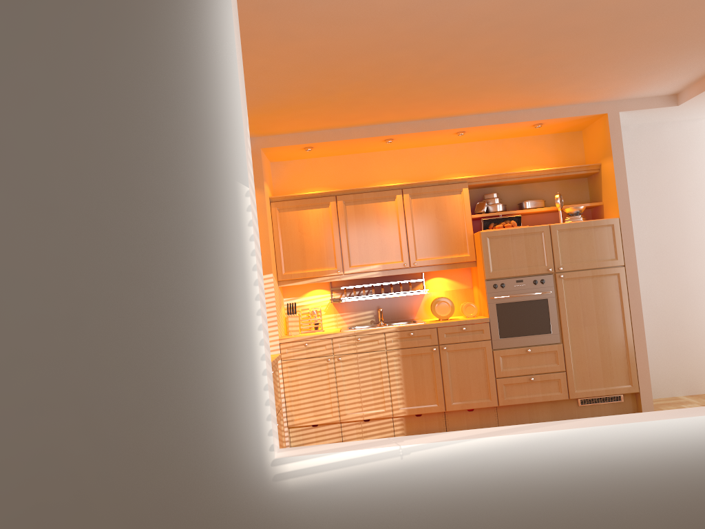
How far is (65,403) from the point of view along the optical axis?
1666mm

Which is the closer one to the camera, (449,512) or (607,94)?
(449,512)

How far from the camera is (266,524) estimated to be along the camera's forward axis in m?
1.65

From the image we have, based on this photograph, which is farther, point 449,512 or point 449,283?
point 449,283

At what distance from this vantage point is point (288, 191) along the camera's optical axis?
19.2 ft

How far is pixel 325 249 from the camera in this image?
5.50 m

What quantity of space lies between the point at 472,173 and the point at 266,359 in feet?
14.8

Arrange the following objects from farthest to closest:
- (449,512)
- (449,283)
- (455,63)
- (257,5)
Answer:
(449,283), (455,63), (257,5), (449,512)

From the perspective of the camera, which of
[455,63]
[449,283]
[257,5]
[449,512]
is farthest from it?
[449,283]

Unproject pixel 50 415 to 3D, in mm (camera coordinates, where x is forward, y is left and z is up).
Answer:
(1665, 823, -410)

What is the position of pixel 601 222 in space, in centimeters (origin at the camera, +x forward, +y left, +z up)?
(522, -213, 36)

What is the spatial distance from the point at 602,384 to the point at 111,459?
451 cm

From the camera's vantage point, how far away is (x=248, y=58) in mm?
3500

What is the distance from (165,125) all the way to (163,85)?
112mm

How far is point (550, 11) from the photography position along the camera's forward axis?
10.7 feet

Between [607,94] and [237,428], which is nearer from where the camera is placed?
[237,428]

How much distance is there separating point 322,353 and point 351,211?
4.26ft

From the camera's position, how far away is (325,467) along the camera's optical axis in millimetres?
1654

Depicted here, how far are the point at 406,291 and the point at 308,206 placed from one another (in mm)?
1225

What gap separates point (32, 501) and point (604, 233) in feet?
15.6

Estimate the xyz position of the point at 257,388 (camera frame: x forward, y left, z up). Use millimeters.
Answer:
(1663, 260, -339)

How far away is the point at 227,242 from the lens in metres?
1.68

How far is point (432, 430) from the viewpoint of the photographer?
5258 mm
